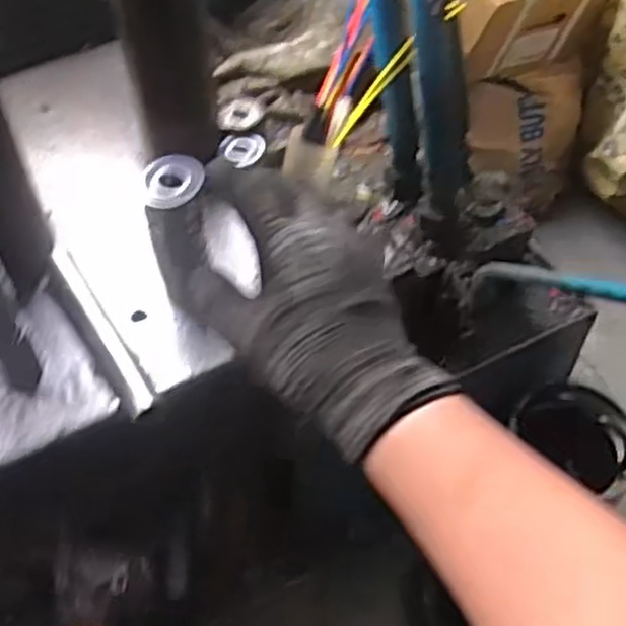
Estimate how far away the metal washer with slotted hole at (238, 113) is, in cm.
64.8
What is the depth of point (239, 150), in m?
0.627
